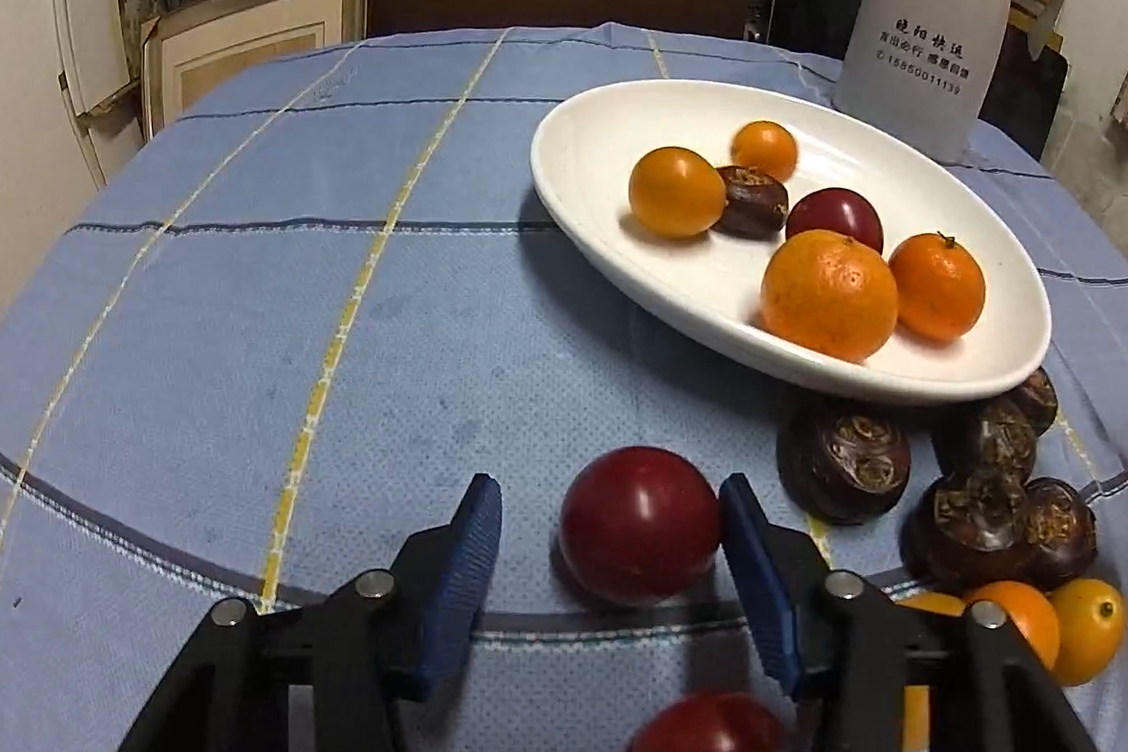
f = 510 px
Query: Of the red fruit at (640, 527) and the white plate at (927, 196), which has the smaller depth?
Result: the red fruit
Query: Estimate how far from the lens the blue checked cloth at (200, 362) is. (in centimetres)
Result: 15.4 centimetres
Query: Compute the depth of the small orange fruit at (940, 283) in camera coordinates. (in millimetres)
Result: 162 millimetres
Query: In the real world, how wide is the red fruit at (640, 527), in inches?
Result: 1.4 inches
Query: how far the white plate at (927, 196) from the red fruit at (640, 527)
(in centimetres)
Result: 28.2 centimetres
